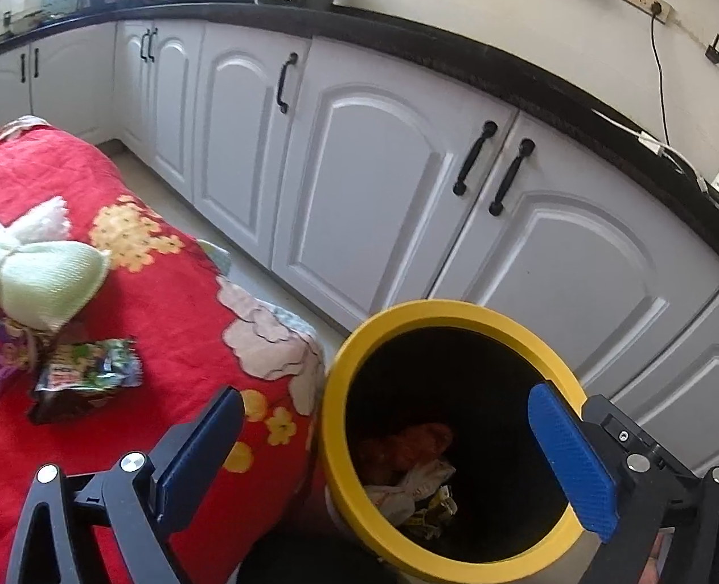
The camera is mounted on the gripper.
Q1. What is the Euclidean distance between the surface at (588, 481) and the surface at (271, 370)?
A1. About 17.3 cm.

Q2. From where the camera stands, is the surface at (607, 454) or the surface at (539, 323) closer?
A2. The surface at (607, 454).

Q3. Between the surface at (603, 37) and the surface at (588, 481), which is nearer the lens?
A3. The surface at (588, 481).

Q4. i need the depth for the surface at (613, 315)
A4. About 42.9 cm.

